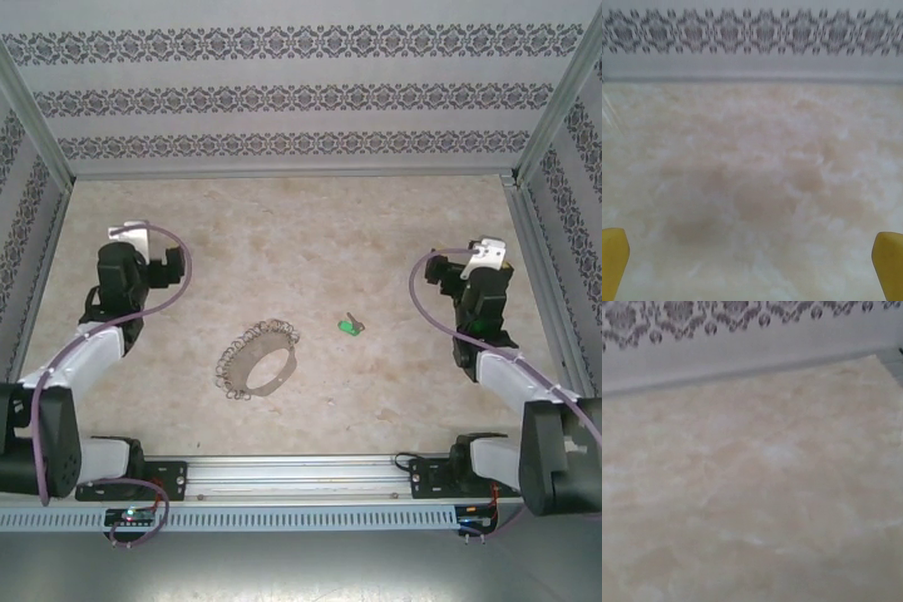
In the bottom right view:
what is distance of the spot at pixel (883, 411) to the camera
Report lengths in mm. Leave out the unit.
417
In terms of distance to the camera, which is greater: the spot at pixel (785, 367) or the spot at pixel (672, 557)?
spot at pixel (785, 367)
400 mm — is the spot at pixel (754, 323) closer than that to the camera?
No.
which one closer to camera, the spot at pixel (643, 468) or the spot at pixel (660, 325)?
spot at pixel (643, 468)
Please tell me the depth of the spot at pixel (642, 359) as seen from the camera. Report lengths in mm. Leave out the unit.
488
